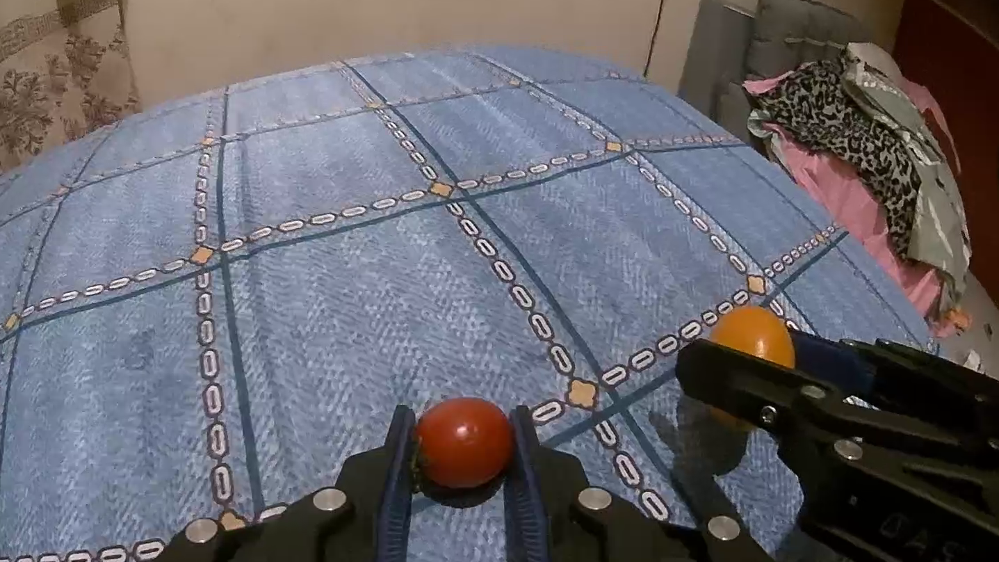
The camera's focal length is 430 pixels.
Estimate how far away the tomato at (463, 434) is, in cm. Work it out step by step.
True span ≈ 2.5 cm
Edges: (461, 397), (468, 488)
Span in pixels = √((468 - 461)² + (488 - 397)²) = 91 px
Distance from the camera = focal length · true span / span in pixels = 430 · 2.5 / 91 = 11.8 cm
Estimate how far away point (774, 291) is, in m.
0.184
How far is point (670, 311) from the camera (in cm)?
17.4
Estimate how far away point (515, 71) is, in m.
0.357
